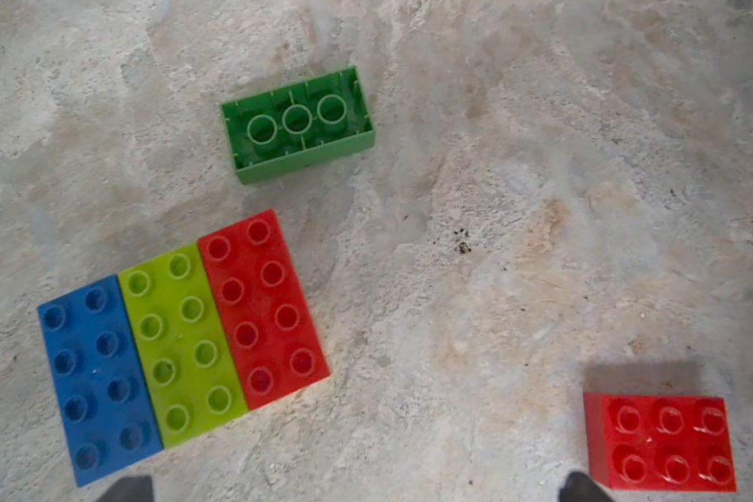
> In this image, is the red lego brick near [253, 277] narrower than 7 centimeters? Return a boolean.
True
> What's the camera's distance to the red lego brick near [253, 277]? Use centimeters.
About 20.6 centimeters from the camera.
